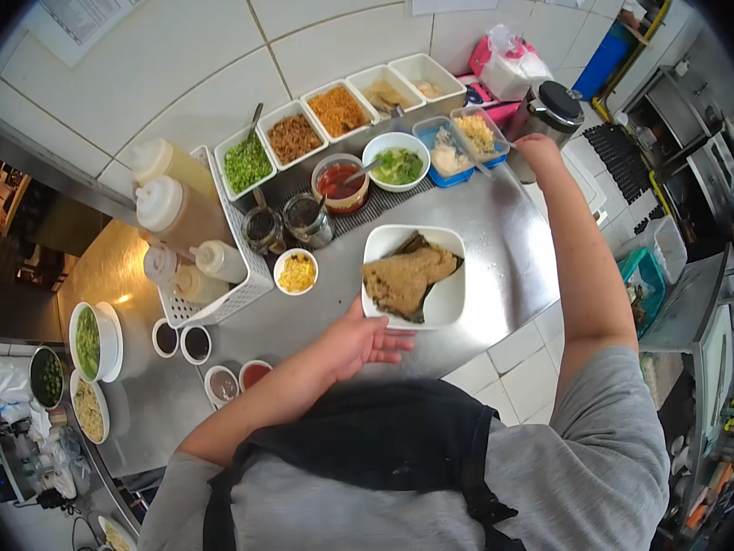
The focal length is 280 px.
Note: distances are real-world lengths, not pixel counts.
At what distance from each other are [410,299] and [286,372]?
0.190m

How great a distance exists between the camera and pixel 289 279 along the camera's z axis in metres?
0.434

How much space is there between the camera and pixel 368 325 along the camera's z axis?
353 millimetres

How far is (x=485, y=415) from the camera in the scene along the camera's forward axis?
22.8 centimetres

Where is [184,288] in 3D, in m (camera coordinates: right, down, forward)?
(-0.238, 0.014, 0.312)

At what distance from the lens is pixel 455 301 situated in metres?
0.391

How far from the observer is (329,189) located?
17.66 inches

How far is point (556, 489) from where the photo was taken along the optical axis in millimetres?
119

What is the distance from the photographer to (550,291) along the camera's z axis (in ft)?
1.351

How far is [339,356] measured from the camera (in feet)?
1.070

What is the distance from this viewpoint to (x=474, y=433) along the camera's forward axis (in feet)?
0.672

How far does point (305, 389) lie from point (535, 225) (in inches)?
17.85

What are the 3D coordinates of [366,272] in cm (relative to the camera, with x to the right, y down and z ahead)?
(-0.1, -0.4, 39.4)

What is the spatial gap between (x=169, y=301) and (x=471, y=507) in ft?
1.471

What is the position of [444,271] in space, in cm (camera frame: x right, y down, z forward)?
(10.6, -0.6, 38.1)

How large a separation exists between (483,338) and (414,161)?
0.316 m
